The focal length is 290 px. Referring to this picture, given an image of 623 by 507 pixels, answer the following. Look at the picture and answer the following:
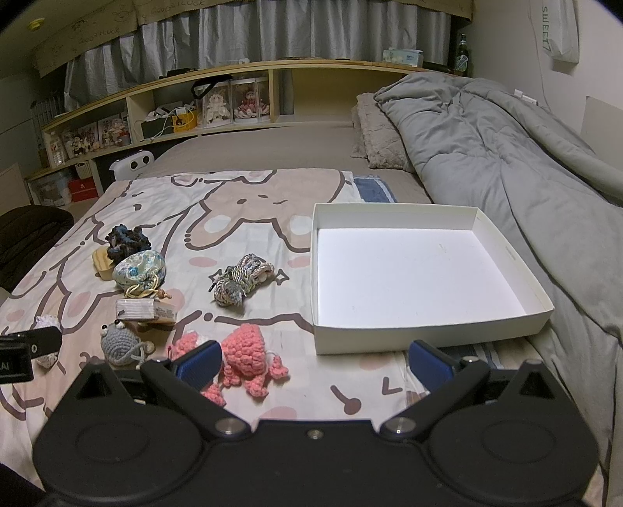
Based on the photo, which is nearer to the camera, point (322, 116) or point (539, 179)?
point (539, 179)

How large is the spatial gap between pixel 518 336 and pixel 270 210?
49.5cm

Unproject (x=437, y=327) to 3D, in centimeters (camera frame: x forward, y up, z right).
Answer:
(28.2, -5.9, 12.4)

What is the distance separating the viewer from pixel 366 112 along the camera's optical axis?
907 millimetres

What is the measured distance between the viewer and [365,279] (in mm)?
411

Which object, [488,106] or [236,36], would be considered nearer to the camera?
[488,106]

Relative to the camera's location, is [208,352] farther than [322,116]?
No

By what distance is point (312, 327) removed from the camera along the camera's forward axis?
13.69 inches

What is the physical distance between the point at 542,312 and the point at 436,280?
0.553 ft

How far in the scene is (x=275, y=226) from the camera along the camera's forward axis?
53.0 cm

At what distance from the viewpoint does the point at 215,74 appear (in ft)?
3.15

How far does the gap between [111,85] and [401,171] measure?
1713 millimetres

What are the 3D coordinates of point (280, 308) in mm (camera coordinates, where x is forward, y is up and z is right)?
(376, -49, -49)

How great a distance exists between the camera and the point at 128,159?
3.330 ft

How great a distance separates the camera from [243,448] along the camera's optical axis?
4.8 cm

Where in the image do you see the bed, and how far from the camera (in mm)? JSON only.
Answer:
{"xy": [273, 394], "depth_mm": 274}

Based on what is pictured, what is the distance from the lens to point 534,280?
0.33m

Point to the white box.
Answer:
(427, 335)

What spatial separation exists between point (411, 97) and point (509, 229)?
575 mm
